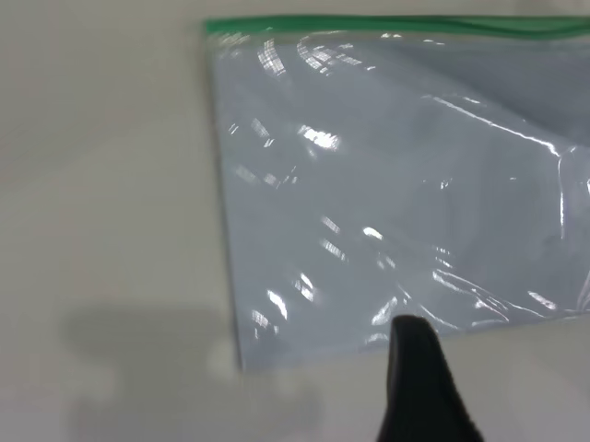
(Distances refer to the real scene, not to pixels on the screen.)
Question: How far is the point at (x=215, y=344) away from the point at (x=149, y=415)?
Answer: 0.059 metres

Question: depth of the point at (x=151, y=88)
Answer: 0.401 metres

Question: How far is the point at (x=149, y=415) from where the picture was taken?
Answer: 0.362 metres

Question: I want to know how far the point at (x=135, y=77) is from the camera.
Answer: 0.400 metres

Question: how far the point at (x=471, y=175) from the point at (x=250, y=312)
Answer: 0.195 metres

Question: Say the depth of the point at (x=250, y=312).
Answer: 0.380 metres

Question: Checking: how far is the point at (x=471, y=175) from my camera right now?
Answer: 0.427 metres

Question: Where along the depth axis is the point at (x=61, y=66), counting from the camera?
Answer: 0.389 metres

